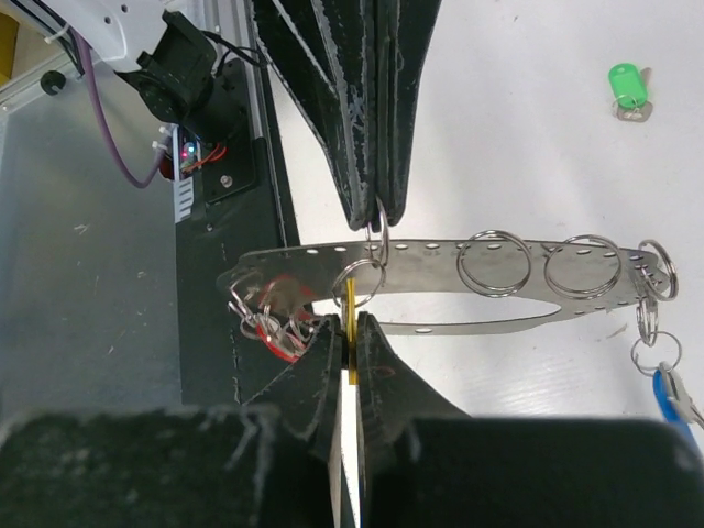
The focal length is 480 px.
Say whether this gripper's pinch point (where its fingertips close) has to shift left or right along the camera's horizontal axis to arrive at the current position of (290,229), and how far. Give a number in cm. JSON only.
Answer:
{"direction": "left", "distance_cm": 6.3}

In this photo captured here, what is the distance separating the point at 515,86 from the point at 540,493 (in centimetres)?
47.6

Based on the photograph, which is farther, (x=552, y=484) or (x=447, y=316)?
(x=447, y=316)

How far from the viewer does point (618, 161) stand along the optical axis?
0.39m

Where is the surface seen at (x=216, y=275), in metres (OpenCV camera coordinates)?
(-0.145, 0.012, 0.507)

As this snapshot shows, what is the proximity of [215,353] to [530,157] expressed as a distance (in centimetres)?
35.2

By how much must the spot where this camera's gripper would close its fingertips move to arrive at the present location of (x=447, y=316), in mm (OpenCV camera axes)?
(80, 25, 248)

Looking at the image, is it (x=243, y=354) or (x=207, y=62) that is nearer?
(x=243, y=354)

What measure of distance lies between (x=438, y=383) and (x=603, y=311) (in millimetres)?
137

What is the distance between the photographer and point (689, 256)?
1.126 ft

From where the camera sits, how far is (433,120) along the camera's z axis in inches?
18.46

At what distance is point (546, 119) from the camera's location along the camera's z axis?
423 millimetres

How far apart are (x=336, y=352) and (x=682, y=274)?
1.109 feet

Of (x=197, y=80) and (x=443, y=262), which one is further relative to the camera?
(x=197, y=80)

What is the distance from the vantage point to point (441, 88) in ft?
1.57

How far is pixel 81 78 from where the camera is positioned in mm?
757

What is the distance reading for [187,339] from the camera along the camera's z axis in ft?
1.62

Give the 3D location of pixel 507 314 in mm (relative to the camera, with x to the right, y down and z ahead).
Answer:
(125, 40, 380)

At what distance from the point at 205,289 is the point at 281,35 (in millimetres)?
394

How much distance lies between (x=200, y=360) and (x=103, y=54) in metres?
0.30

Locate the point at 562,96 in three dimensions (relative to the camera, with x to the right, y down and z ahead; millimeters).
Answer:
(189, -151, 425)

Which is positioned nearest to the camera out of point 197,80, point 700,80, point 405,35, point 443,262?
point 405,35

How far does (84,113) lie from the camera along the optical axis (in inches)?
28.27

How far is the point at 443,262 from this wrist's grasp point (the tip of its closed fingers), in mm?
37

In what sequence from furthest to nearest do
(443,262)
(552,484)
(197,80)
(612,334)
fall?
(197,80)
(612,334)
(443,262)
(552,484)

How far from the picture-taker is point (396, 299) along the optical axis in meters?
0.42

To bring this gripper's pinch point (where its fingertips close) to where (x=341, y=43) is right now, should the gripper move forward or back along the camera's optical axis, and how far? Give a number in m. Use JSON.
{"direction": "back", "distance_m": 0.034}
